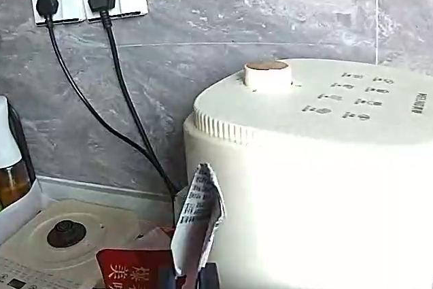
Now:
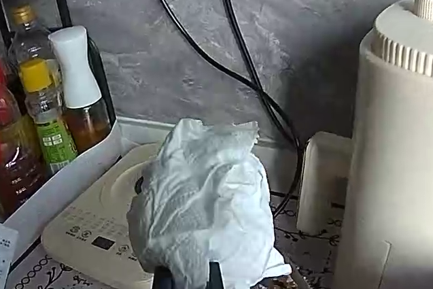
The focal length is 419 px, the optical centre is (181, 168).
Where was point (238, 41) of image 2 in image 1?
[130, 109]
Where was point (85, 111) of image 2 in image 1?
[7, 170]
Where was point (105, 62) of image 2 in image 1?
[25, 128]
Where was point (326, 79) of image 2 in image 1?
hidden
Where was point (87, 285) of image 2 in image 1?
out of view
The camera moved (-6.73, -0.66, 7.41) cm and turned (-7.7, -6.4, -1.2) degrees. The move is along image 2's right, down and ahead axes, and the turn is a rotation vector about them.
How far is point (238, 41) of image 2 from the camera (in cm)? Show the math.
Match in image 1: (130, 109)
Lens distortion: too large to triangulate
Depth by eye ~ 45.0 cm
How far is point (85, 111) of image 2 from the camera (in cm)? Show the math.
Match in image 1: (7, 170)
Lens distortion: too large to triangulate
Depth by eye ~ 54.9 cm
